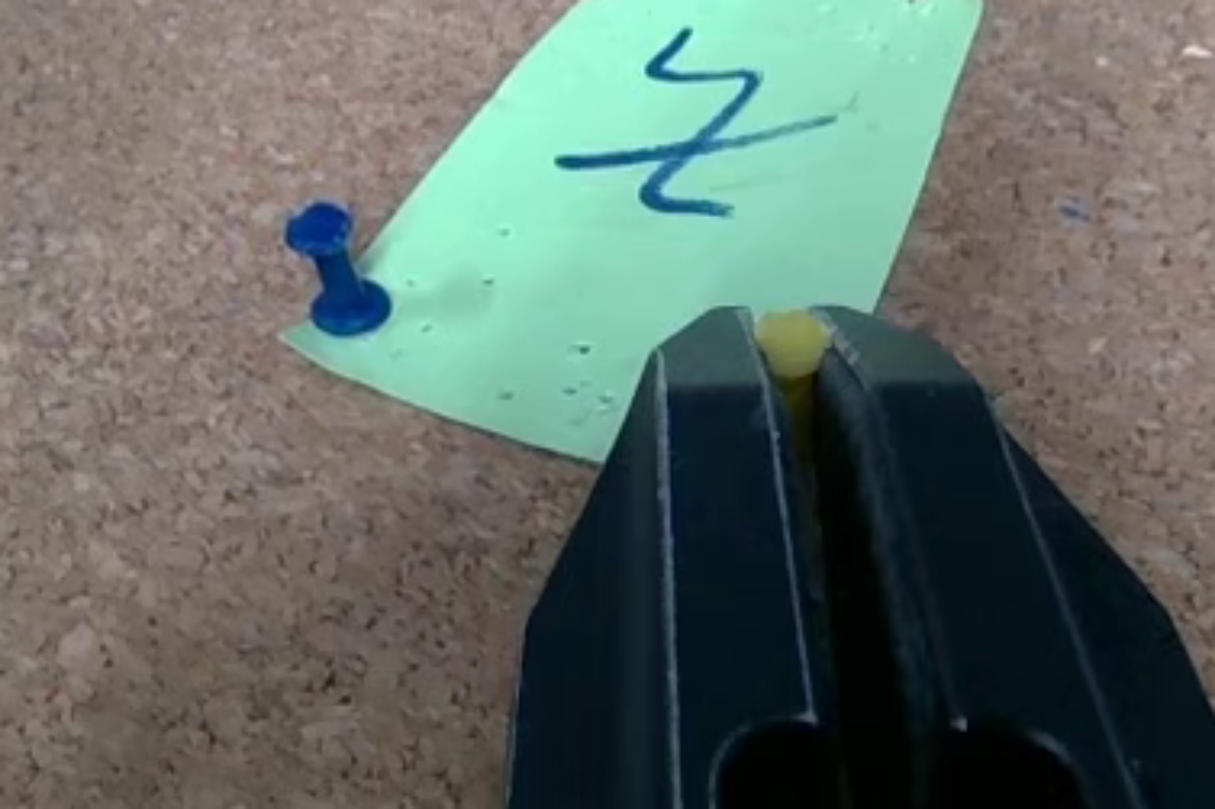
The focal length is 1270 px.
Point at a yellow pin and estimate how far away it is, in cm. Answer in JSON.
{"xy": [791, 346], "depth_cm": 9.3}
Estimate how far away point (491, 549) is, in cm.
10.3
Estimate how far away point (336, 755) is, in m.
0.092
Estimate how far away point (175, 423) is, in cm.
11.3
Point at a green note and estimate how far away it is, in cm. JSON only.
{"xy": [662, 188], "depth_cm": 13.0}
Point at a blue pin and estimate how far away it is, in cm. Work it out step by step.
Pixel: (336, 275)
Opposite edges: (316, 205), (358, 333)
Apparent size = sqrt((358 - 316)**2 + (333 - 205)**2) = 135 px
True size ~ 1.3 cm
Depth = focal length * true size / apparent size = 1270 * 1.3 / 135 = 12.2 cm
